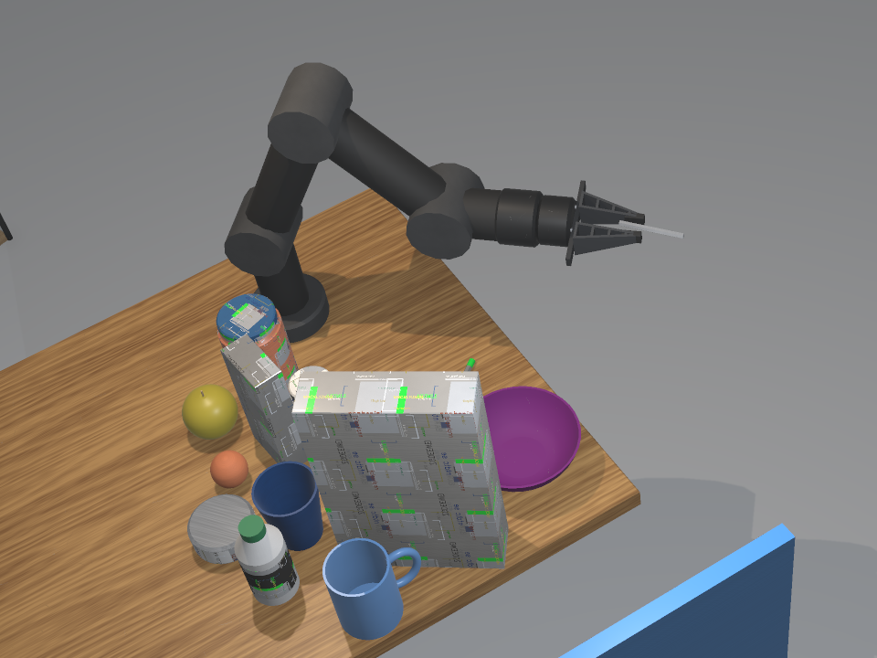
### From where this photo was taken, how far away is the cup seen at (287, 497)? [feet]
6.0

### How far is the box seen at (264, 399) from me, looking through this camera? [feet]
5.9

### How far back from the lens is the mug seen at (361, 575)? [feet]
5.7

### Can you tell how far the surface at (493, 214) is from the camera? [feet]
5.9

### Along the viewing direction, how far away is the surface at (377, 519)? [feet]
5.6

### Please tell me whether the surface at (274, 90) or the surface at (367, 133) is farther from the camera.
surface at (274, 90)

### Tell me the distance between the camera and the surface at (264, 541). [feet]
5.6

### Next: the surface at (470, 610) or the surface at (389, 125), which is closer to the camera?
surface at (470, 610)

